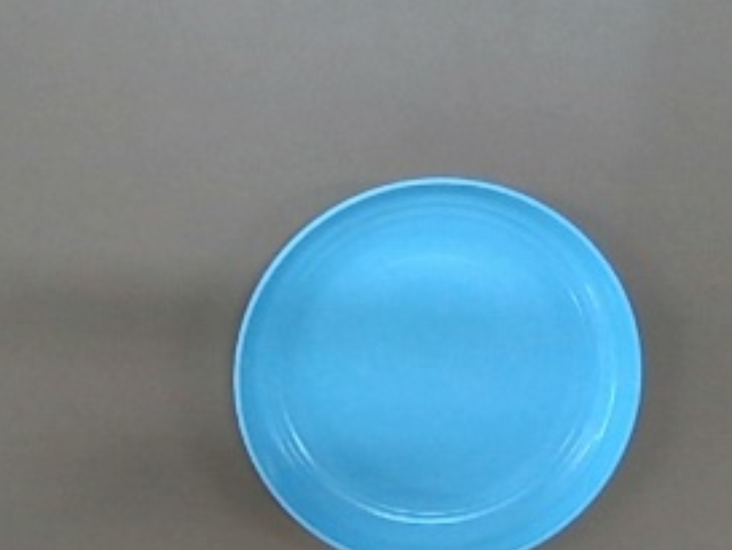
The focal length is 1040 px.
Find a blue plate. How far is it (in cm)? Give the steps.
Location: (435, 347)
Edge pixels: (234, 375), (639, 375)
Size in pixels = 639 − 234 = 405 px
Actual size ≈ 19.7 cm
Depth = focal length × actual size ÷ size in pixels = 1040 × 19.7 ÷ 405 = 50.6 cm
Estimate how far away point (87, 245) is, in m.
0.515
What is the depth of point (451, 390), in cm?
52.5
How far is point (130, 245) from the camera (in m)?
0.515
